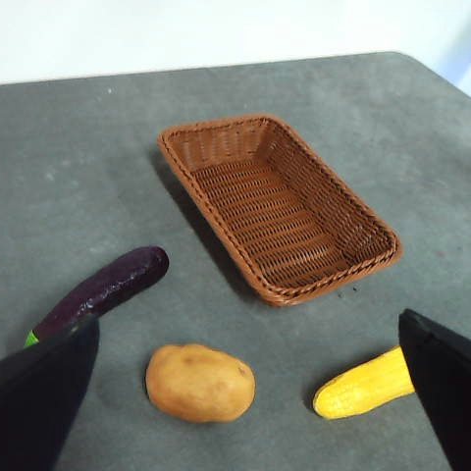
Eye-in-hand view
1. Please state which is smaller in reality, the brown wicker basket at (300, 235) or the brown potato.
The brown potato.
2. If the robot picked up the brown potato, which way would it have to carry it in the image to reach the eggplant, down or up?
Up.
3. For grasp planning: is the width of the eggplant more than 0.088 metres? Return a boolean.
False
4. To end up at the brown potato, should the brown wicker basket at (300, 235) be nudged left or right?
Left.
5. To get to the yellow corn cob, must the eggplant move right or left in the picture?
Right.
